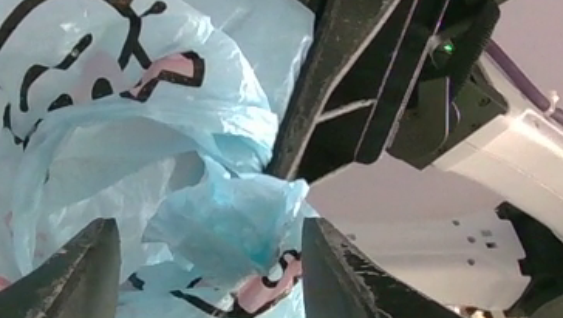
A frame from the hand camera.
Question: Which has the larger distance to the camera, the spot at pixel (342, 253) or the spot at pixel (419, 162)? Tell me briefly.
Answer: The spot at pixel (419, 162) is more distant.

Question: What's the range from the camera to the spot at pixel (84, 57)? Tell me briefly.
Answer: It's 5.5 in away.

Question: Is the spot at pixel (542, 56) or the spot at pixel (195, 167) the nearer one? Tell me briefly.
Answer: The spot at pixel (195, 167), I think.

Question: Camera-wise, the spot at pixel (453, 48) or the spot at pixel (334, 53), which is closer? Tell me briefly.
Answer: The spot at pixel (334, 53) is nearer the lens.

Question: If I drew a straight line from the spot at pixel (542, 56) to the spot at pixel (334, 53), how long would it be? Tell me briefly.
Answer: That's roughly 22.8 in.

Question: I need the actual distance from the spot at pixel (453, 48) to the spot at pixel (342, 253), not the on-screen one. Tell me briefly.
Answer: The distance is about 8.4 in.

